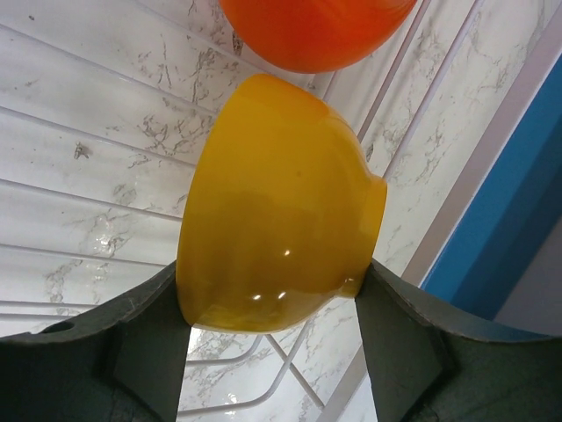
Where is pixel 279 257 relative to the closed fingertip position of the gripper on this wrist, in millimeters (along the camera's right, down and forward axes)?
(2, -7, -46)

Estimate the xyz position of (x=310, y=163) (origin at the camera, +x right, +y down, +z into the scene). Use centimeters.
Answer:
(0.9, -1.5, 10.5)

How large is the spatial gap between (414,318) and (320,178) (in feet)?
0.16

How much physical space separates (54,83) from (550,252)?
21.62 inches

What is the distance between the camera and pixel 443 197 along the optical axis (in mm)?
328

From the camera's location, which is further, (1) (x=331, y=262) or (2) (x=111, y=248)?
(2) (x=111, y=248)

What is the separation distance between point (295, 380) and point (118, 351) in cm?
31.5

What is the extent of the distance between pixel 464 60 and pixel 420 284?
0.669 feet

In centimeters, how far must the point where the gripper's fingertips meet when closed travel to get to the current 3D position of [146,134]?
10.1

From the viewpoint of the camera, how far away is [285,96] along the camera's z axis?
110mm

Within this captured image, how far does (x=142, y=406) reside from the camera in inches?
3.34

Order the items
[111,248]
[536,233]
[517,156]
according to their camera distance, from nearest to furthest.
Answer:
1. [111,248]
2. [517,156]
3. [536,233]

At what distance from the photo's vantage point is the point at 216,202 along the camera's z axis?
0.10 m

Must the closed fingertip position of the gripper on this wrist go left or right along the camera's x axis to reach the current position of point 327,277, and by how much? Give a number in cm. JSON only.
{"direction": "right", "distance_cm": 1.8}

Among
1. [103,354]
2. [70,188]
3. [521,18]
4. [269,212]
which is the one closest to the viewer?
[103,354]

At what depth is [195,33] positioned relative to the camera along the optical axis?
174 mm

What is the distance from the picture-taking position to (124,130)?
0.589ft

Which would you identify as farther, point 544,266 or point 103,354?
point 544,266

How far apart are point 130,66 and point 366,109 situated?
0.15 meters

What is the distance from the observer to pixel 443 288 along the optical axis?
37.7cm

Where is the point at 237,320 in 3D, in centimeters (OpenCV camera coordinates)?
(-1.4, 3.5, 11.1)

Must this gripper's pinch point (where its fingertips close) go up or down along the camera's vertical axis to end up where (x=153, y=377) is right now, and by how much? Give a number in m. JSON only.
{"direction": "down", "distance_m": 0.024}

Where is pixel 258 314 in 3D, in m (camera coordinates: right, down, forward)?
(-0.007, 0.033, 0.109)

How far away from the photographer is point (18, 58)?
149mm

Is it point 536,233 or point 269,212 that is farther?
point 536,233

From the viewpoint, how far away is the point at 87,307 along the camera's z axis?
0.21 meters
